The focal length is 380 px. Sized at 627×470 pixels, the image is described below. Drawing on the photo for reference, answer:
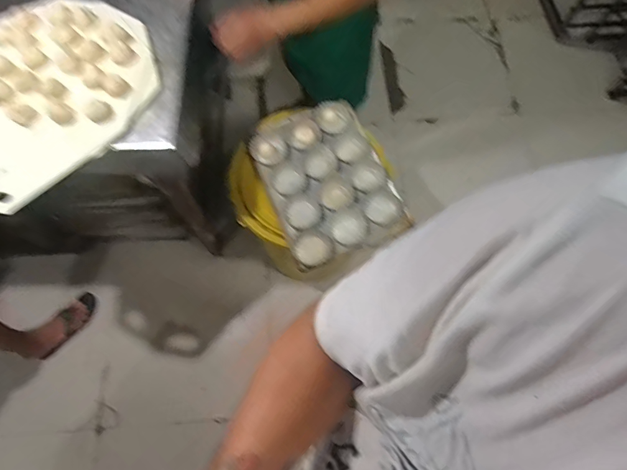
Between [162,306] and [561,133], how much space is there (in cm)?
182.5

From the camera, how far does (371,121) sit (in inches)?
68.68

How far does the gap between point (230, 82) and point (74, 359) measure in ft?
4.102

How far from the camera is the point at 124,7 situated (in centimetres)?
85.4

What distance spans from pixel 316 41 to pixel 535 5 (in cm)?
122.1

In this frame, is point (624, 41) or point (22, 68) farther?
point (624, 41)

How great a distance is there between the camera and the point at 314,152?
1.075m

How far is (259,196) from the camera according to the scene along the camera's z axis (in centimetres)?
104.8

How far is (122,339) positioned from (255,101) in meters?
1.132

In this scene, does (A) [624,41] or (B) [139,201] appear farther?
(A) [624,41]

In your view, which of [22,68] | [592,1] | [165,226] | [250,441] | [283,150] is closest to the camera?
[250,441]

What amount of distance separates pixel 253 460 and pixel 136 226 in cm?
114.1

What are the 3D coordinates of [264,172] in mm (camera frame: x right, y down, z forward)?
(-137, -173, 1062)

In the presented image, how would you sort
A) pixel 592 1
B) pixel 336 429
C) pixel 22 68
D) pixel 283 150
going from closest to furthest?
1. pixel 336 429
2. pixel 22 68
3. pixel 283 150
4. pixel 592 1

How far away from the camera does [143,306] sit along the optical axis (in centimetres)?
143.1

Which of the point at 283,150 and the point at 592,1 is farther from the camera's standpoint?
the point at 592,1

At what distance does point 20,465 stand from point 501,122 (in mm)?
2232

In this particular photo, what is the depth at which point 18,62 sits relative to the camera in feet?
2.600

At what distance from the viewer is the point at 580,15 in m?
1.741

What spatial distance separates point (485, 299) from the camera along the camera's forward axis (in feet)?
0.564

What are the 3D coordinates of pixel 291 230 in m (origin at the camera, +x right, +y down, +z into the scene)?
(-0.058, -0.012, 1.002)

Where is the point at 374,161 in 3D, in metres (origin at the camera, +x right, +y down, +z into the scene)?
(0.166, -0.200, 1.050)

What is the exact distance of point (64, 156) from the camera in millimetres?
746
